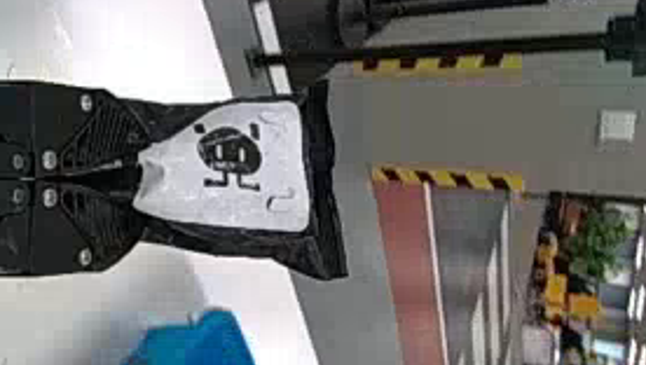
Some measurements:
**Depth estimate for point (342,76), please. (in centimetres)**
Somewhere near 243.4 centimetres.

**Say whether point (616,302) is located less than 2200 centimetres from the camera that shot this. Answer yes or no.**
Yes

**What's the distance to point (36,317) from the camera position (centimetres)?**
Close to 36.5 centimetres.

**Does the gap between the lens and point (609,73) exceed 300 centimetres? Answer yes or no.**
No

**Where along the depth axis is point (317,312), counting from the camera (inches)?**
It's roughly 96.4 inches from the lens.

